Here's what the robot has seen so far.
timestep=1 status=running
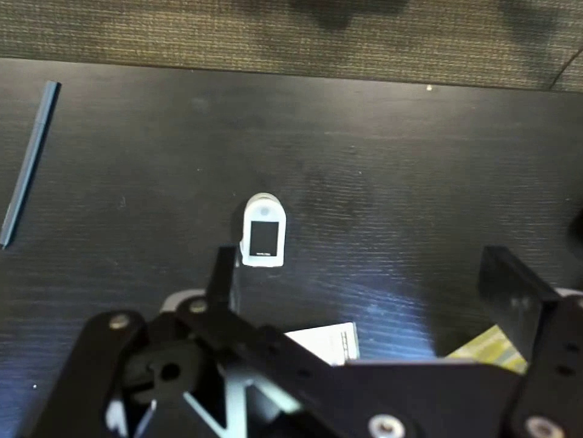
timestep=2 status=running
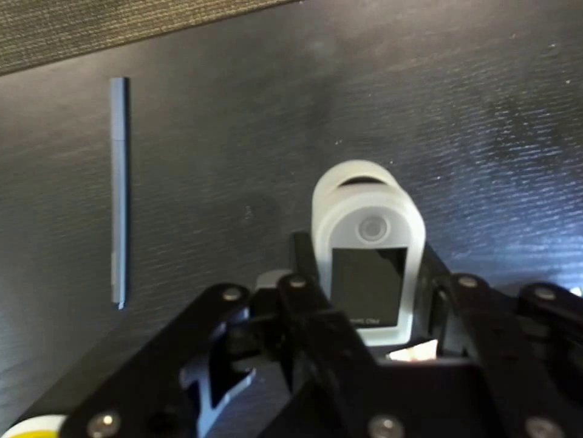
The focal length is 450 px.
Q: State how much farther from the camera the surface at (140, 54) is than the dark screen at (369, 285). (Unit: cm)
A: 11.3
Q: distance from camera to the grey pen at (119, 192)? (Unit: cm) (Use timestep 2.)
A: 29.0
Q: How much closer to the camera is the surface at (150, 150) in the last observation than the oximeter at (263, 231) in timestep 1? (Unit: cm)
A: 9.1
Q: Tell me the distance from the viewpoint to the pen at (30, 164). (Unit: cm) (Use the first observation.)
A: 38.4
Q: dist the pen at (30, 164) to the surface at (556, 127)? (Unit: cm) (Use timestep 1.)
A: 47.5
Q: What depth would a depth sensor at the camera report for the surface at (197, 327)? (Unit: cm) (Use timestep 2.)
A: 10.5
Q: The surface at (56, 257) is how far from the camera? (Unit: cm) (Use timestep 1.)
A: 40.8
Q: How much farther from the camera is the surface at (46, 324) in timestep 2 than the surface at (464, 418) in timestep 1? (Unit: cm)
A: 24.0
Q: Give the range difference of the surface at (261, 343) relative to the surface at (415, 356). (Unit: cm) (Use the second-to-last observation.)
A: -37.7
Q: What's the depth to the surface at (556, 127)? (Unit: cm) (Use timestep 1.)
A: 41.9
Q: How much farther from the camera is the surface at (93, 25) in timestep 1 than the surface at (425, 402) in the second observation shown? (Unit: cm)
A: 95.2
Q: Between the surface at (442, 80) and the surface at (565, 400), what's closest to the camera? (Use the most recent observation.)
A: surface at (565, 400)
